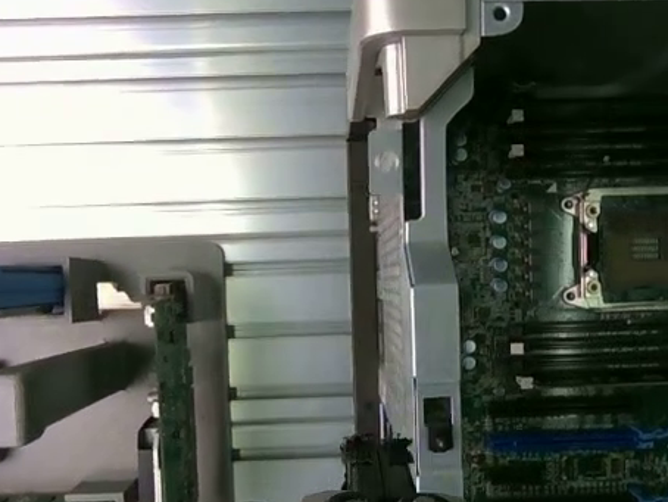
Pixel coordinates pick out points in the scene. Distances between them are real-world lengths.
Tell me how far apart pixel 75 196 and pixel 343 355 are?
0.20 metres

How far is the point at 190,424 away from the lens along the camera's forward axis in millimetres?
331

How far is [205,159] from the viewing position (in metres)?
0.38

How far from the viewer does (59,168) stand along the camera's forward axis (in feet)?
1.24

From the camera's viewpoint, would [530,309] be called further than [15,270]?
Yes

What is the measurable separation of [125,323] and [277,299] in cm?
9.7

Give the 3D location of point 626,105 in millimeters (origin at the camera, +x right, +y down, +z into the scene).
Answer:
(178, -88, 353)

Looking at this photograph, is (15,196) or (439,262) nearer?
(439,262)

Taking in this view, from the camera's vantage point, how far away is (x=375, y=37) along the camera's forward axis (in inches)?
8.39

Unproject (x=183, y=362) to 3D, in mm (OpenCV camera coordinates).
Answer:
(-85, 63, 323)

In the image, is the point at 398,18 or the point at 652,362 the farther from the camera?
the point at 652,362

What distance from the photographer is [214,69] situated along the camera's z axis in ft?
1.24

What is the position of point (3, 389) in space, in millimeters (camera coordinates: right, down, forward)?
(-129, 54, 224)

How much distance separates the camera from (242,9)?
1.240 feet

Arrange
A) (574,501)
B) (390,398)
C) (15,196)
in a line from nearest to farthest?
(390,398)
(574,501)
(15,196)

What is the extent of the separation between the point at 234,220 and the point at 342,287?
0.265 feet

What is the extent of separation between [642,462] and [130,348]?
32.9 centimetres

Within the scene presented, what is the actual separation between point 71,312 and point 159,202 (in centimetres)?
8.9

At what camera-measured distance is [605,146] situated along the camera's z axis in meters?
0.35

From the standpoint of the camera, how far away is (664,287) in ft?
1.15

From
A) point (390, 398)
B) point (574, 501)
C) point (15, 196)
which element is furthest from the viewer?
point (15, 196)

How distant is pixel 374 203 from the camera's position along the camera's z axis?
0.34 meters

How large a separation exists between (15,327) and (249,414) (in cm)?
15.8
